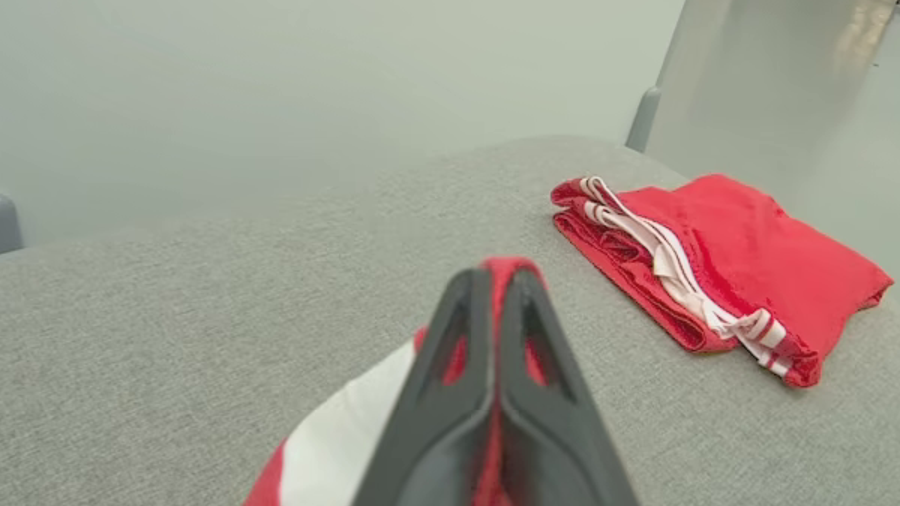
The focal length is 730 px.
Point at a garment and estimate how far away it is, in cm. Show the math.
Location: (741, 280)
Edge pixels: (579, 178), (836, 341)
Size in pixels = √((836 − 579)² + (341 − 178)²) = 304 px
True size ≈ 18.7 cm
Distance from the camera = focal length × true size / size in pixels = 730 × 18.7 / 304 = 44.9 cm
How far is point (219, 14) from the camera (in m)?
0.677
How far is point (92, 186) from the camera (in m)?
0.686
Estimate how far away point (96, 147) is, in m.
0.671
